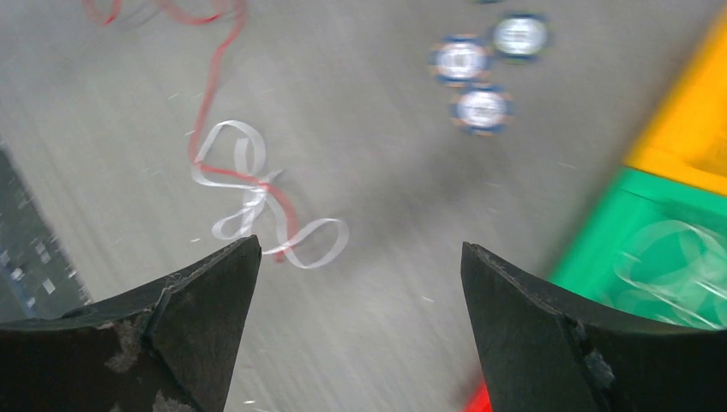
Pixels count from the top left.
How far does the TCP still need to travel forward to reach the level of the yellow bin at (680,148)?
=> 0.097 m.
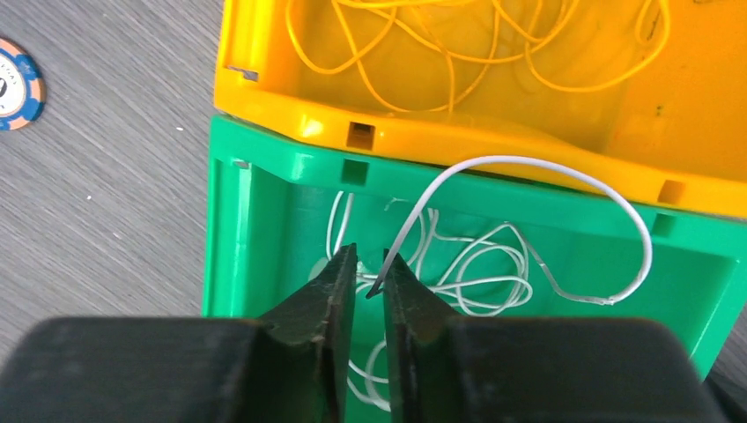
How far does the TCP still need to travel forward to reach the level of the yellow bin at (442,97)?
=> 0.066 m.
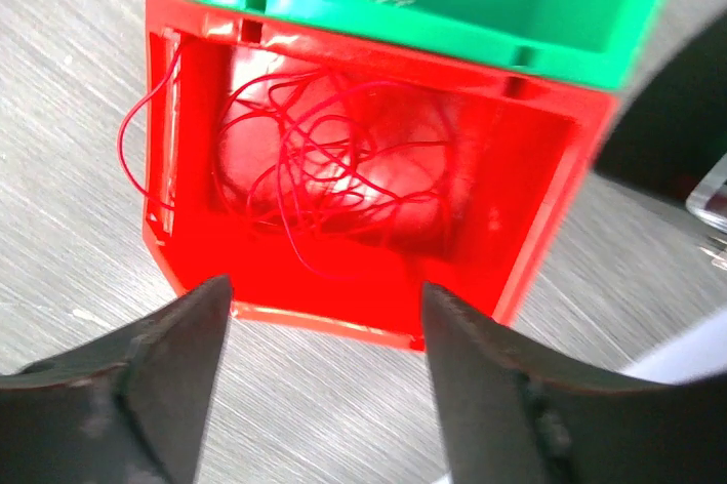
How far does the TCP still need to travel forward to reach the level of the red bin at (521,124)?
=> 0.085 m.
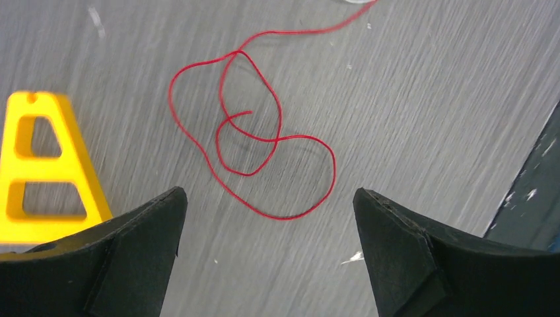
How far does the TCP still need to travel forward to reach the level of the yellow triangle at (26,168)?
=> 0.058 m.
